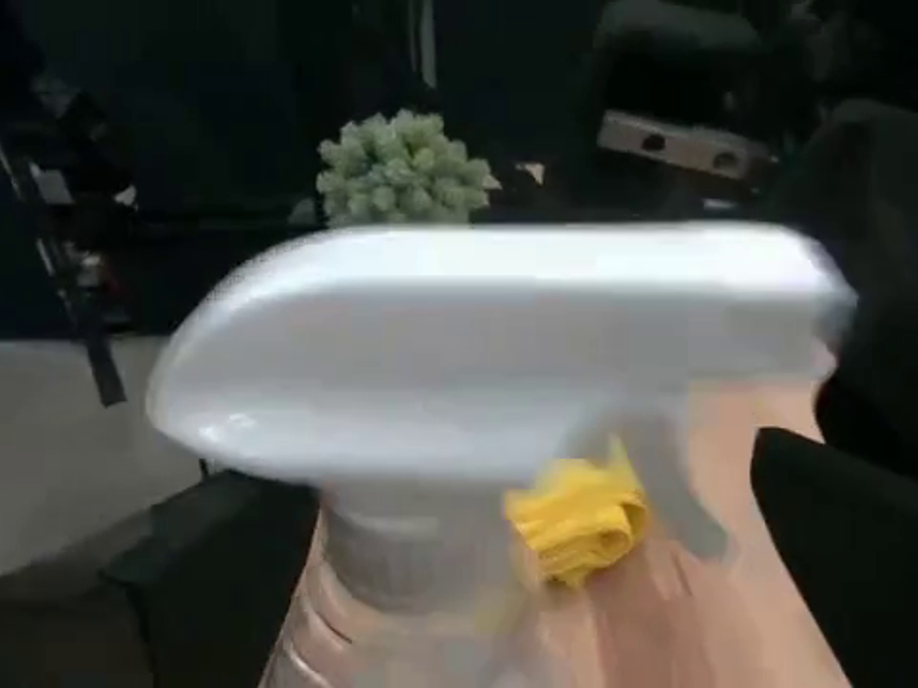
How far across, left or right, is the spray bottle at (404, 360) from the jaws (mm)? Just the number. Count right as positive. -20
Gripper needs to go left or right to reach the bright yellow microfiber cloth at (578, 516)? right
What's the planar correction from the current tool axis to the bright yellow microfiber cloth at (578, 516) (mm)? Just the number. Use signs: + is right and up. (44, -147)
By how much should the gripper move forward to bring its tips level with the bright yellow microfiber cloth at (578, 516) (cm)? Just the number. 18.5
